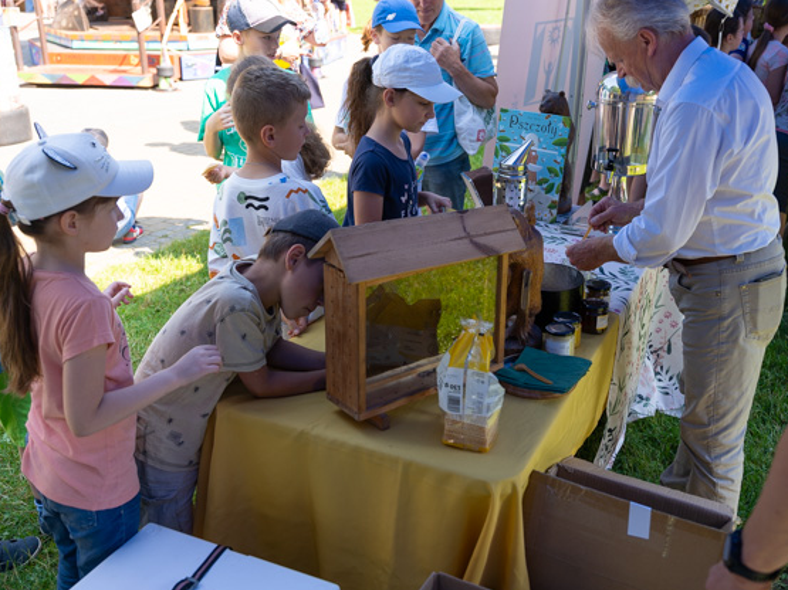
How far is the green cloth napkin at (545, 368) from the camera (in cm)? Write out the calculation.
Opposite edges: (495, 374), (591, 361)
Real span: about 25.8 cm
Span in pixels = sqrt((591 - 495)^2 + (374 - 361)^2) = 97 px
Focal length: about 750 px
Distance from the camera = focal length * real span / span in pixels = 750 * 25.8 / 97 = 199.5 cm
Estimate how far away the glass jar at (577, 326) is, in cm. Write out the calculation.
Opposite edges: (557, 312), (579, 348)
Real span: about 12.5 cm
Span in pixels = sqrt((579 - 557)^2 + (348 - 312)^2) = 42 px
Distance from the camera = focal length * real span / span in pixels = 750 * 12.5 / 42 = 223.2 cm
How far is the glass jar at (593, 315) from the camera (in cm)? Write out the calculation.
Opposite edges: (595, 297), (595, 334)
Real span: about 11.6 cm
Span in pixels = 334 - 297 = 37 px
Distance from the camera = focal length * real span / span in pixels = 750 * 11.6 / 37 = 235.1 cm
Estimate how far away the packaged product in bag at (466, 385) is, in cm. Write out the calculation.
Opposite edges: (472, 318), (472, 451)
Real span: about 29.6 cm
Span in pixels = 451 - 318 = 133 px
Distance from the camera = focal length * real span / span in pixels = 750 * 29.6 / 133 = 166.9 cm
